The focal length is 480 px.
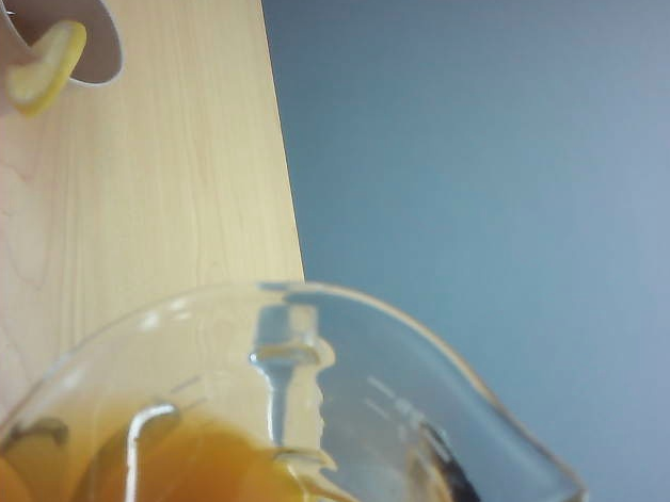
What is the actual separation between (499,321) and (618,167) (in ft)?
1.04

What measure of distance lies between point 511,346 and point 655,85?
47.9 centimetres

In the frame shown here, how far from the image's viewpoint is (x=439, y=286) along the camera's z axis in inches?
36.41

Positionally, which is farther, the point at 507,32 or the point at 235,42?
the point at 507,32

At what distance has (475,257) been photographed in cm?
89.4

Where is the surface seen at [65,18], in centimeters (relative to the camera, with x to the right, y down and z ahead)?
(-16.2, -14.0, 29.3)

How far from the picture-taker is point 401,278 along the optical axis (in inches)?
37.93

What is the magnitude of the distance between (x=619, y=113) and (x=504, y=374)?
1.562ft

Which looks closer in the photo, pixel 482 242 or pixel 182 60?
pixel 182 60

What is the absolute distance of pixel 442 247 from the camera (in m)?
0.92

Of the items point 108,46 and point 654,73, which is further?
point 654,73

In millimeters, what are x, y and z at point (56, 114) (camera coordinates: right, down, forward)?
(-203, -99, 356)

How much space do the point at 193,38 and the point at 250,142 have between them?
130 mm

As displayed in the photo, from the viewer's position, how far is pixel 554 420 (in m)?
0.83

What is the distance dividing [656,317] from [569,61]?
44.1 centimetres

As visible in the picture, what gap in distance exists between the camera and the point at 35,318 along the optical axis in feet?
1.00

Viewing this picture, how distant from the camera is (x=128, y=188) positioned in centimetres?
40.4

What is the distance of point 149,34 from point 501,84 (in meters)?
0.64

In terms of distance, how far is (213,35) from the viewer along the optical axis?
0.59 meters

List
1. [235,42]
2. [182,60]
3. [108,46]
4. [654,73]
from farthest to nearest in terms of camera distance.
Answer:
1. [654,73]
2. [235,42]
3. [182,60]
4. [108,46]

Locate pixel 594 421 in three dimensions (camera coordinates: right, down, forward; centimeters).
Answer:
(43.0, 28.2, 80.4)

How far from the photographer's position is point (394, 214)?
97.6 centimetres

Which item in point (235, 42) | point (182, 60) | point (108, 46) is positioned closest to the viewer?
point (108, 46)
